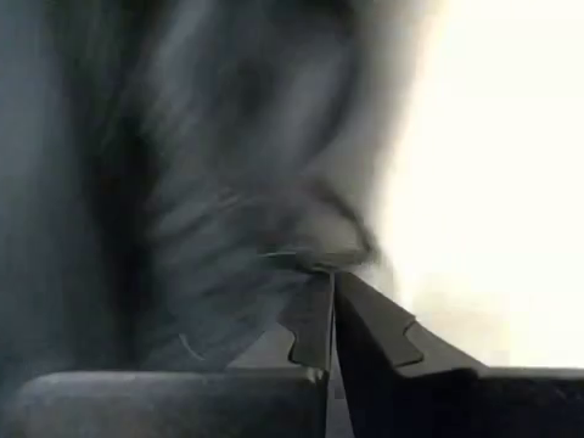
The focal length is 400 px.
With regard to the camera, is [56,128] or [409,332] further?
[56,128]

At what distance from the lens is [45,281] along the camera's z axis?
15.2cm

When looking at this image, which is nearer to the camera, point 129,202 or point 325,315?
point 325,315

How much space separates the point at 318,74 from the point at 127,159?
0.271ft

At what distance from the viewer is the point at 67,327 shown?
155mm

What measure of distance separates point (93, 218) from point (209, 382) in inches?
5.53

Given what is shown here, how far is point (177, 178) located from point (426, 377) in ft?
0.425

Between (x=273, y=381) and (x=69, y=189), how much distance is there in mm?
147

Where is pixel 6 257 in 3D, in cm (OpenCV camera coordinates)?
(-10.8, 1.4, 14.9)

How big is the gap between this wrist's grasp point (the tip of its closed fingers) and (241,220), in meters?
0.062

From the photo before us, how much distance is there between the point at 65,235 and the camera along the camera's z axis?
0.502ft

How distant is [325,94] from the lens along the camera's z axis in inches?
6.21

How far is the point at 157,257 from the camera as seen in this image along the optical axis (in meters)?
0.160

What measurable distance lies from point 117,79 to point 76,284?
81 millimetres

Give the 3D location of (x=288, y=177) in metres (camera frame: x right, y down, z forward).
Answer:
(-0.001, -0.017, 0.159)

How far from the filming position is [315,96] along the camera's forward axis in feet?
0.517

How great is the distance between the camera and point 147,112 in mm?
153

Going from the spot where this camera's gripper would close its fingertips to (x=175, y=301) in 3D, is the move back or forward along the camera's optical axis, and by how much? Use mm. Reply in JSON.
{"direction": "forward", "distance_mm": 53}

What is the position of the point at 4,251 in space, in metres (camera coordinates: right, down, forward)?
(-0.108, 0.012, 0.148)

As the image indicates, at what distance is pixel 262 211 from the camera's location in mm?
159

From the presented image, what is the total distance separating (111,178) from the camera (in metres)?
0.157

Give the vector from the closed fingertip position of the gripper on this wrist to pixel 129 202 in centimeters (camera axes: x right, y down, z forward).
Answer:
(-7.7, -2.7, 4.9)
